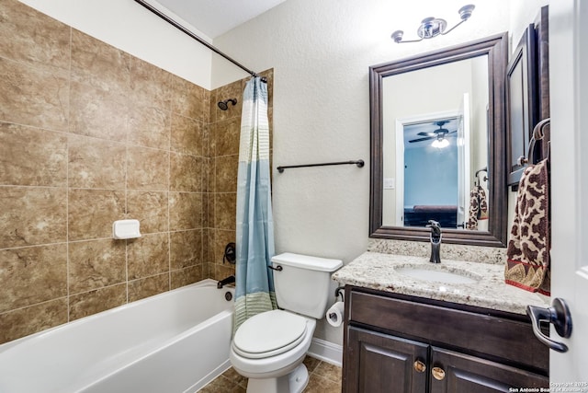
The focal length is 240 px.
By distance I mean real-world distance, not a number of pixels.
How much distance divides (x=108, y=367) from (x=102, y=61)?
77.2 inches

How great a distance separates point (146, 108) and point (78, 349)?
164 centimetres

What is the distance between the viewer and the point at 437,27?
1306mm

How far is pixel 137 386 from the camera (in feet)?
3.86

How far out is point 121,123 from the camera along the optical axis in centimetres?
170

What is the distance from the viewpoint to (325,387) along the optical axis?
4.77 ft

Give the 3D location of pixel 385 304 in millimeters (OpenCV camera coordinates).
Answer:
(357, 419, 942)

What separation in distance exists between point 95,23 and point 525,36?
91.8 inches

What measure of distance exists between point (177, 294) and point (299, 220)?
1.20m

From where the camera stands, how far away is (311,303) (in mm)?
1501

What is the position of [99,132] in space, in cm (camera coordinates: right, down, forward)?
(-128, -42, 159)

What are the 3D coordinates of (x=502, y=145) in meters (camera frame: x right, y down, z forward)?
(1.02, -0.25, 1.18)

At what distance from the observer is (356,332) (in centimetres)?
99

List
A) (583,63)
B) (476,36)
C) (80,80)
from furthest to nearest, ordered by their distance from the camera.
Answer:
(80,80) → (476,36) → (583,63)

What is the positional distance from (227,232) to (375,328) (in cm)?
152

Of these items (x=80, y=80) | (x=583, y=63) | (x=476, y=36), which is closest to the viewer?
(x=583, y=63)

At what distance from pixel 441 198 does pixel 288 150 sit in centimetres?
106

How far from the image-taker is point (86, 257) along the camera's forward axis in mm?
1542

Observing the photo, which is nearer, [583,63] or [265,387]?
[583,63]

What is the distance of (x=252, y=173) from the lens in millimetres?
1794

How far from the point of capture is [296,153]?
181 cm

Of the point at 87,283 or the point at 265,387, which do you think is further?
the point at 87,283

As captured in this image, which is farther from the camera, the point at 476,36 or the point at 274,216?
the point at 274,216
